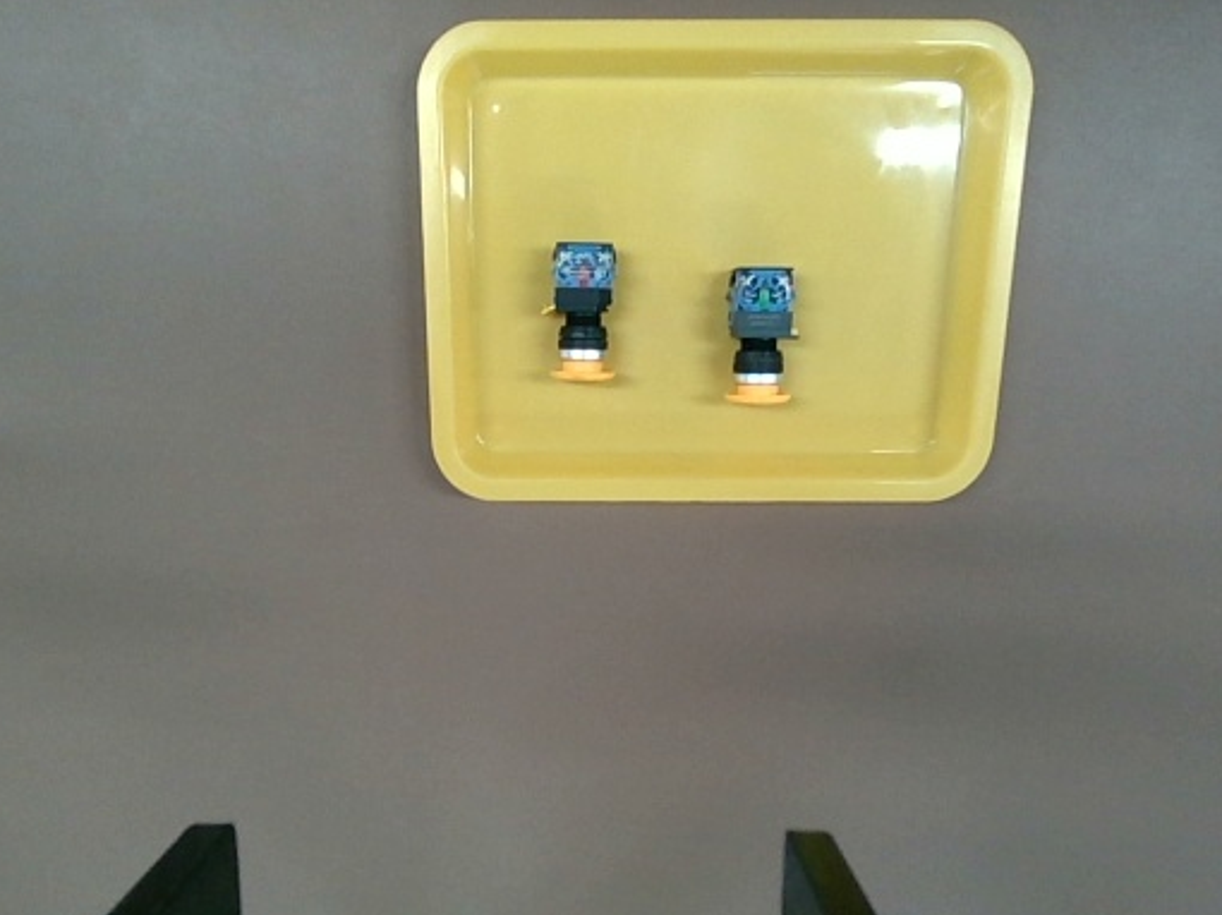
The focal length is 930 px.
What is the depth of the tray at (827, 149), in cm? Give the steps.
Physical size: about 33.6 cm
Opposite edges: (425, 261), (1012, 261)
Size in the image = 1012 - 425 = 587 px
Depth = focal length * physical size / size in the image = 930 * 33.6 / 587 = 53.2 cm
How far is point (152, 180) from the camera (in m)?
0.54
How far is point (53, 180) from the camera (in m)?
0.55
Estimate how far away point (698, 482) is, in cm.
56.6
